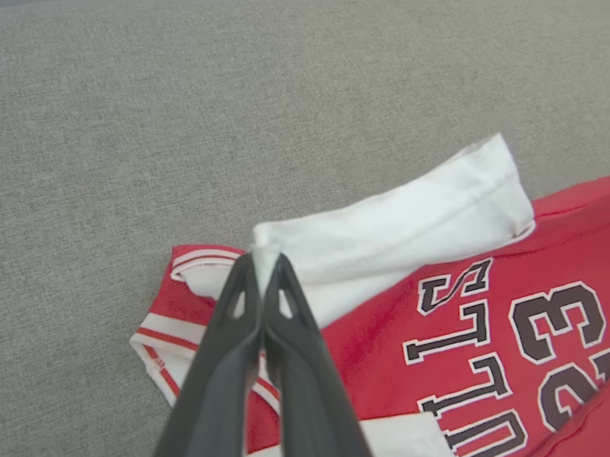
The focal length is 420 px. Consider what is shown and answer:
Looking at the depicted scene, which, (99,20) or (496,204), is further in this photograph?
(99,20)

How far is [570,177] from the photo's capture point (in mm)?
352

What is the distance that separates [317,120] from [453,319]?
0.511ft

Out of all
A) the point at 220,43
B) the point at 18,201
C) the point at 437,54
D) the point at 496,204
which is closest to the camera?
the point at 496,204

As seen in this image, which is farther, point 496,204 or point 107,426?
point 107,426

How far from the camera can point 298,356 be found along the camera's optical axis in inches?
2.89

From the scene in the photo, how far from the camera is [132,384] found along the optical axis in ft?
0.63

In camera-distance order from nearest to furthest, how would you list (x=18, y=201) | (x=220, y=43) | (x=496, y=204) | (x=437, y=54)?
1. (x=496, y=204)
2. (x=18, y=201)
3. (x=220, y=43)
4. (x=437, y=54)

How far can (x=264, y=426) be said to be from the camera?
191 millimetres

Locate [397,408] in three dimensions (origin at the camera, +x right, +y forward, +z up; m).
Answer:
(0.051, 0.234, -0.100)

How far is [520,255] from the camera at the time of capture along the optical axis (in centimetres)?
29.9

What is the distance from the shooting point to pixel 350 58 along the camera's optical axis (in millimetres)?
325

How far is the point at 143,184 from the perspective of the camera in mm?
229

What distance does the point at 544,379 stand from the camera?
0.900 ft

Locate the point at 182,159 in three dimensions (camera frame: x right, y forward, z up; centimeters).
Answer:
(-7.4, 24.3, 4.2)

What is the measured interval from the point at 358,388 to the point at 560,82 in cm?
34.3

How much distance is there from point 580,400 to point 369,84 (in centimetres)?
25.7

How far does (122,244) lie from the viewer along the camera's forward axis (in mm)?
213

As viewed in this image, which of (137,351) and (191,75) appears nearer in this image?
(137,351)

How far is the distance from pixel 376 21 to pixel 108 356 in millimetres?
330

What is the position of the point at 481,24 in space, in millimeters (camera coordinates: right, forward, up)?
(161, 404, 188)

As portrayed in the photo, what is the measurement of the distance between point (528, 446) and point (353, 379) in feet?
0.40
